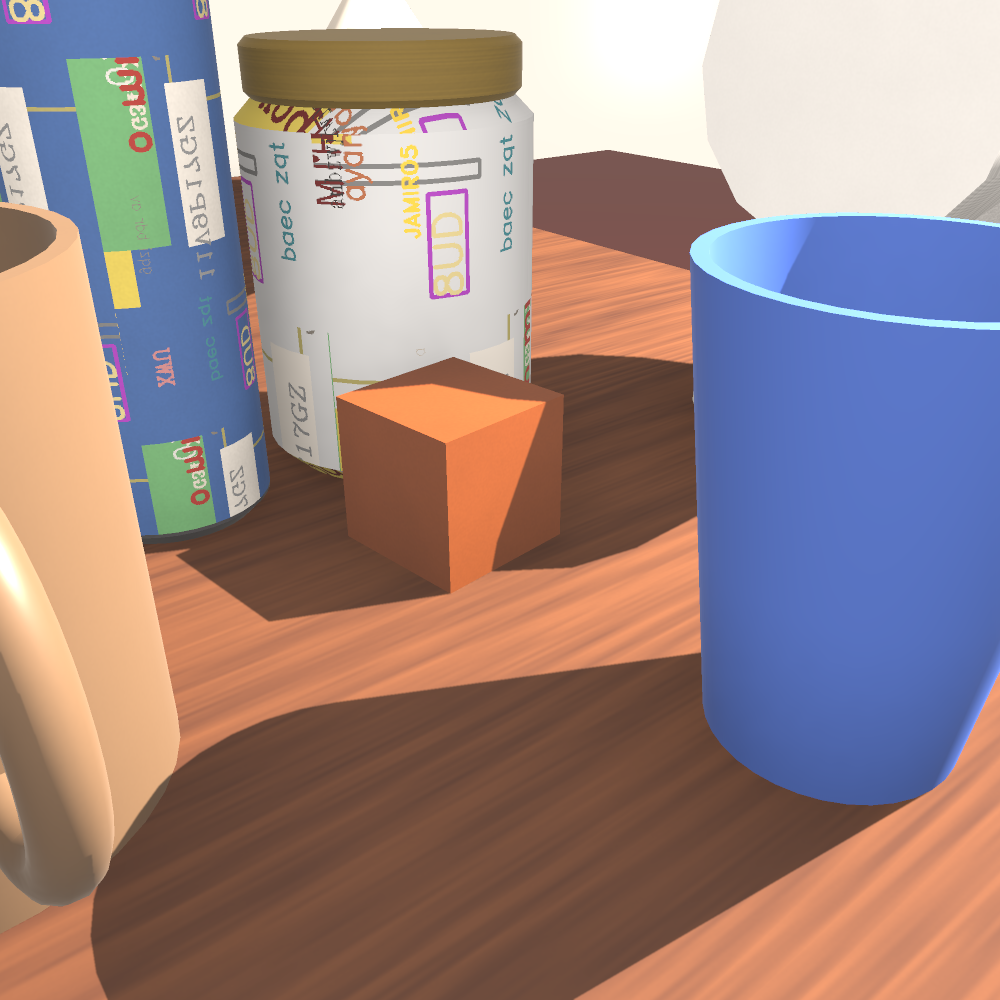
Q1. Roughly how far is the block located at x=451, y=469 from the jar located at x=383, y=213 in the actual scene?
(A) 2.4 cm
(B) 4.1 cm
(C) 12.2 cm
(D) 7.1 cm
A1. D

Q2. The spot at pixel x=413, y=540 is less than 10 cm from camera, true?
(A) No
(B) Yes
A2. A

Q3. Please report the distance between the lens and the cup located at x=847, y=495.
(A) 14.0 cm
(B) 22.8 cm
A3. A

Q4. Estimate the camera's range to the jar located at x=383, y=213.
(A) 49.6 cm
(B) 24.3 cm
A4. B

